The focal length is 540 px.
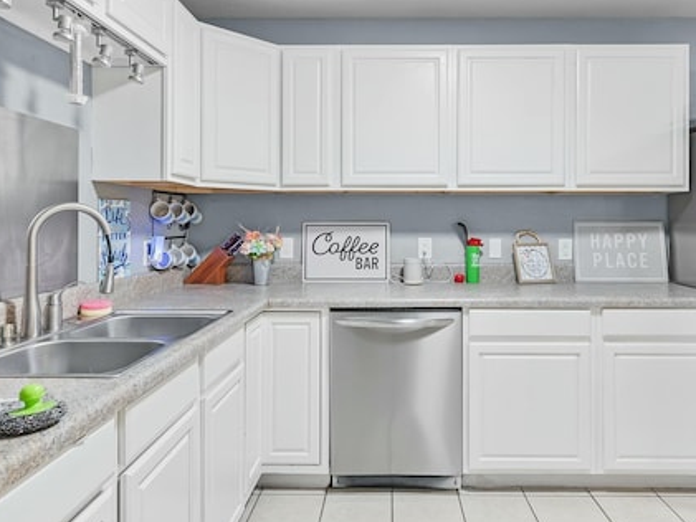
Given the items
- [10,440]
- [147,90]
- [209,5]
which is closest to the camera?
[10,440]

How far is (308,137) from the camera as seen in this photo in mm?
2772

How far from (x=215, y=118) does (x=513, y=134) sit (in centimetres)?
146

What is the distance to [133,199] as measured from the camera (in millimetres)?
2622

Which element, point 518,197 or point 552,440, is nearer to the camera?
point 552,440

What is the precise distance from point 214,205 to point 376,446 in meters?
1.59

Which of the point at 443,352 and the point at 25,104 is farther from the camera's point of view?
the point at 443,352

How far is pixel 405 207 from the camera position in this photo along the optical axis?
3076 mm

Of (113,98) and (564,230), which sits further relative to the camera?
(564,230)

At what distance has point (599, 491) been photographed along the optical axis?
8.15 ft

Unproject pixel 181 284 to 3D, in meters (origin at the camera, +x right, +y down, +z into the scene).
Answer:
(-0.90, 0.12, 3.02)

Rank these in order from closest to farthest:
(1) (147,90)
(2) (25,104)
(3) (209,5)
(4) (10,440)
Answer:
1. (4) (10,440)
2. (2) (25,104)
3. (1) (147,90)
4. (3) (209,5)

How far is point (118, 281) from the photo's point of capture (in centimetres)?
242

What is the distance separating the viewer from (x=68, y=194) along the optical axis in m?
2.15

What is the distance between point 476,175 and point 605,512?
162cm

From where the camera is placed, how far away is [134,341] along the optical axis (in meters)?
1.74

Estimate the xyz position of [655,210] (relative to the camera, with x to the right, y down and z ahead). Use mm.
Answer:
(1742, -287, 2974)

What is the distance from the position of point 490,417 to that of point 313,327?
0.90 meters

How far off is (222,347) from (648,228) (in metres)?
2.41

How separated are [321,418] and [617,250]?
186 cm

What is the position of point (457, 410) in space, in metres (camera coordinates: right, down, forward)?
(0.50, 0.67, 2.46)

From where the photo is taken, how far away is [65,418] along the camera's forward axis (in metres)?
1.02

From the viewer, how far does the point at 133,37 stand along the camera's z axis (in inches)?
74.9
